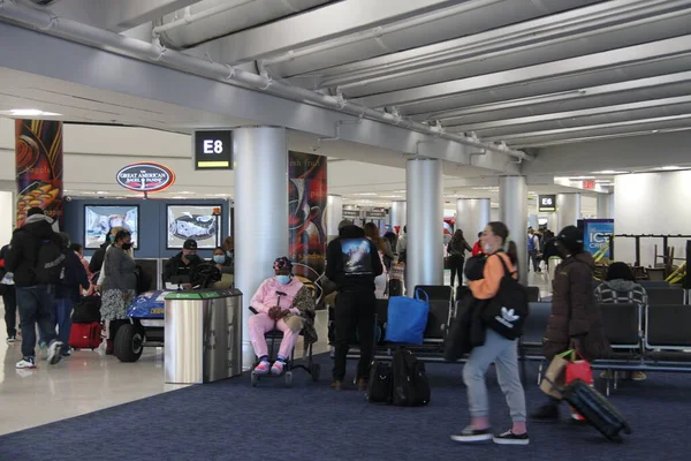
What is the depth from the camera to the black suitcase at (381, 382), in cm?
807.0
